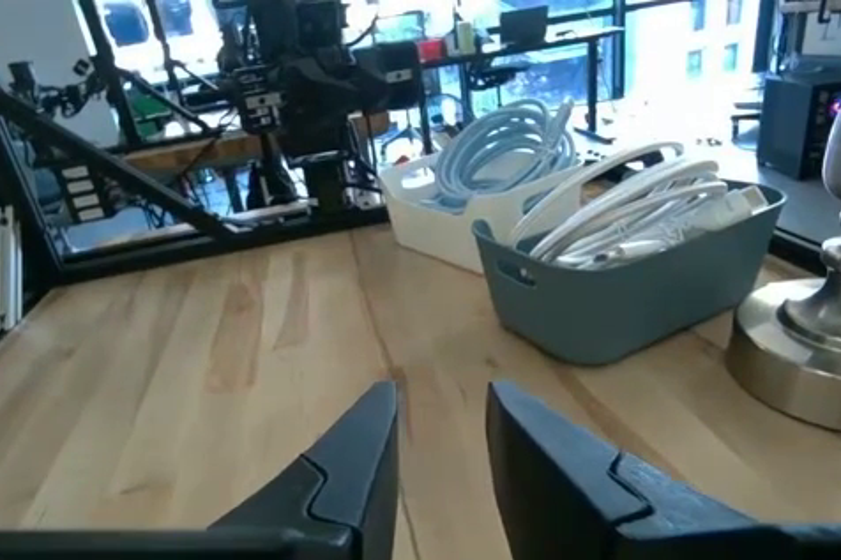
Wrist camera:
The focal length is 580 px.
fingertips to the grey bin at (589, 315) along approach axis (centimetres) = 24.2
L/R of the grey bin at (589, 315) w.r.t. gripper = right
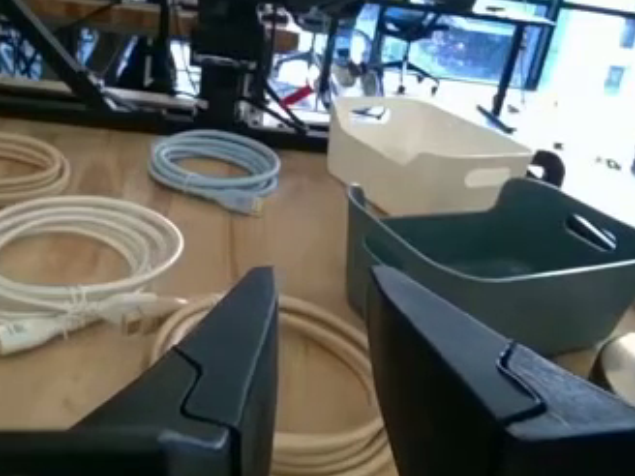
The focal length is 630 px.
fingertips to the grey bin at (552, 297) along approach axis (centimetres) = 24.5
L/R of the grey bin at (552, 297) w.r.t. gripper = right
